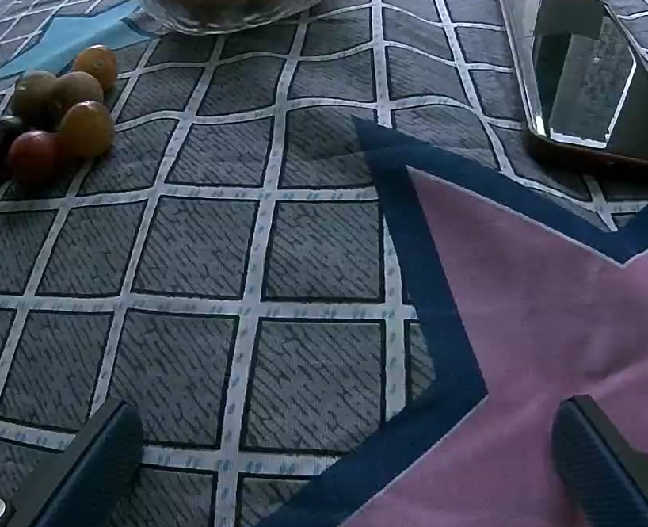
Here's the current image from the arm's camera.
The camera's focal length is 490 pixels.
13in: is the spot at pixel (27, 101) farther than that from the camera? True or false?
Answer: false
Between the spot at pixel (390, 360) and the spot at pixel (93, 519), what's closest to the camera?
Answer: the spot at pixel (93, 519)
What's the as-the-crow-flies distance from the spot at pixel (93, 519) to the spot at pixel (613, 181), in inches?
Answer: approximately 7.4in
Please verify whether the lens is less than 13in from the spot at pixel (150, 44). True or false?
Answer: true
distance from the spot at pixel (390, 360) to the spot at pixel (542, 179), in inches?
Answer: approximately 3.4in
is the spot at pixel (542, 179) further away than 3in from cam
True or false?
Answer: true
